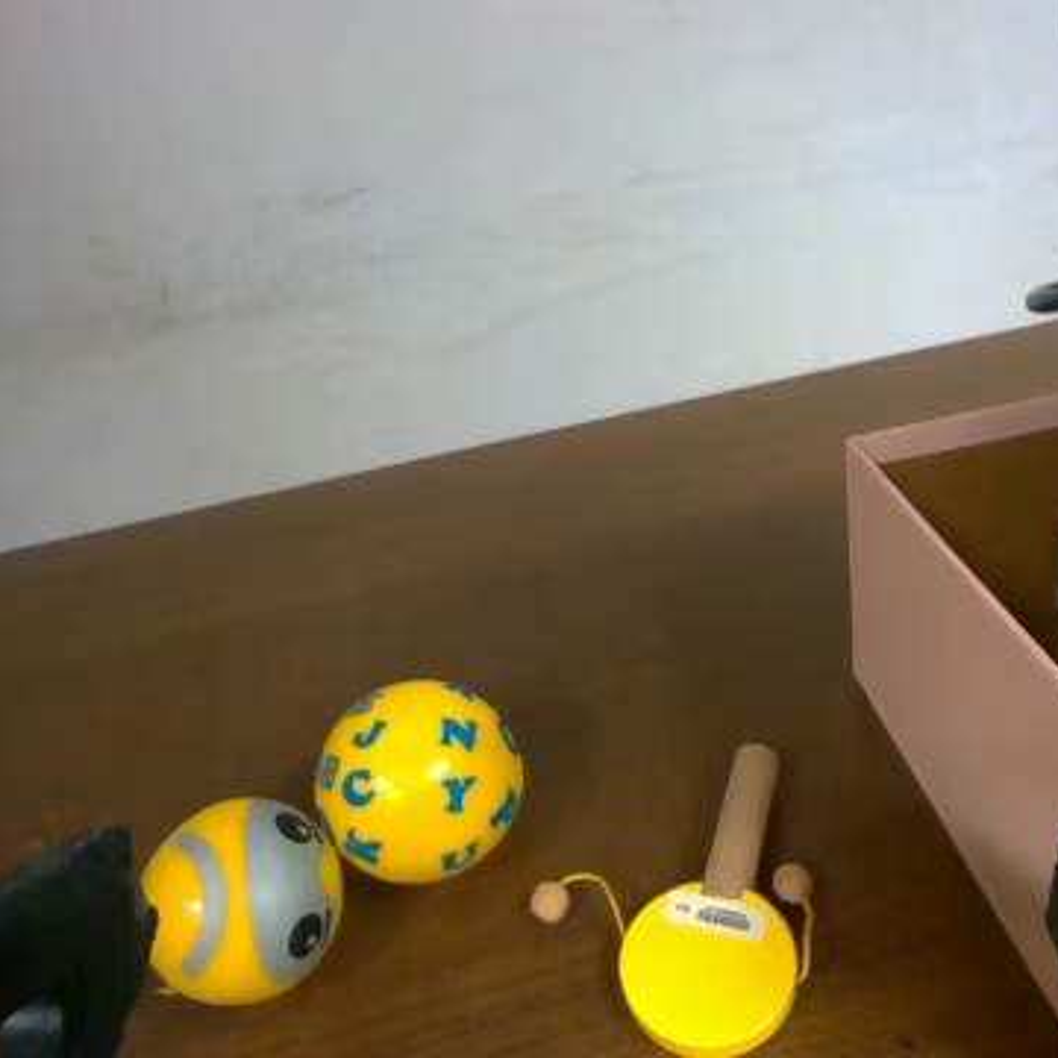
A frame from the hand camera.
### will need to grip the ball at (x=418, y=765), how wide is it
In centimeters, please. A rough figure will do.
about 6cm

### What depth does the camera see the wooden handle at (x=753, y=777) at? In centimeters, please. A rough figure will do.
about 31cm

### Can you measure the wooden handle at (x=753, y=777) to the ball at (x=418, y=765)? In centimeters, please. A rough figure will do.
about 11cm

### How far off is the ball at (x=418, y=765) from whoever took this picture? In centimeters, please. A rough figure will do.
about 28cm

